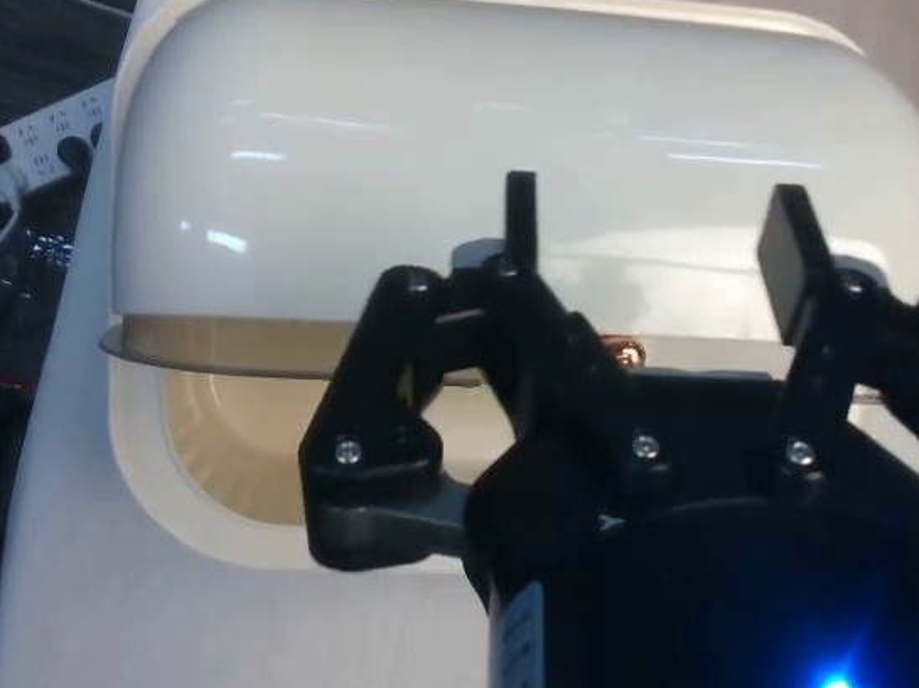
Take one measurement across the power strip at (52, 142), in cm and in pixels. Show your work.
True size ~ 8.5 cm
Edge pixels: (39, 112), (68, 176)
Size in the image = sqrt((68 - 39)**2 + (176 - 112)**2) = 70 px
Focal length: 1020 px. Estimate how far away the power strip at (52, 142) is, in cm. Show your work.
Distance from the camera = focal length * true size / size in the image = 1020 * 8.5 / 70 = 123.9 cm
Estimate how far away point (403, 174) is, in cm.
33.2
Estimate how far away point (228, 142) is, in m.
0.33
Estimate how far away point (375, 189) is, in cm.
33.0
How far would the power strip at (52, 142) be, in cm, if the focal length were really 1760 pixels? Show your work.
Distance from the camera = focal length * true size / size in the image = 1760 * 8.5 / 70 = 213.7 cm
